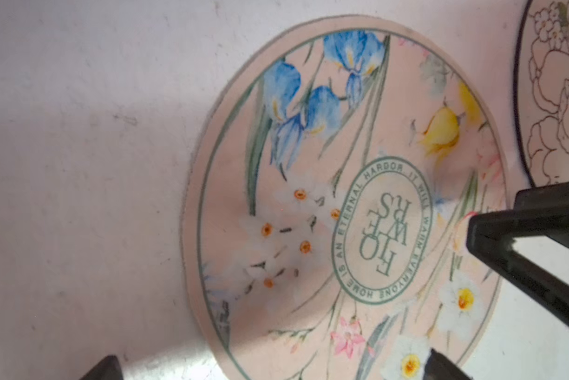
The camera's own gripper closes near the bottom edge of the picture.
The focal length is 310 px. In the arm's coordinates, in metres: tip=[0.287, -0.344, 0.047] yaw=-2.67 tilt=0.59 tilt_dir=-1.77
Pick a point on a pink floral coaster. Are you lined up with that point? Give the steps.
Pink floral coaster: pixel (349, 165)
Where the gripper would land: (238, 330)
Error right in the picture ≈ 0.051 m
Error up in the picture ≈ 0.063 m
Picture right, in the arm's axes = (cos(yaw), sin(yaw)) = (cos(-2.67), sin(-2.67)) = (-0.891, -0.454)
Picture up, in the arm's axes = (-sin(yaw), cos(yaw)) = (0.454, -0.891)
Move = error right × picture right + error up × picture up = 0.051 × (-0.891, -0.454) + 0.063 × (0.454, -0.891) = (-0.017, -0.079) m
Goal = tip + move = (0.287, -0.344) + (-0.017, -0.079) = (0.270, -0.423) m
Length of the move = √((-0.017)² + (-0.079)²) = 0.081 m
Lined up (within 0.02 m)? 0.081 ≥ 0.02, so no
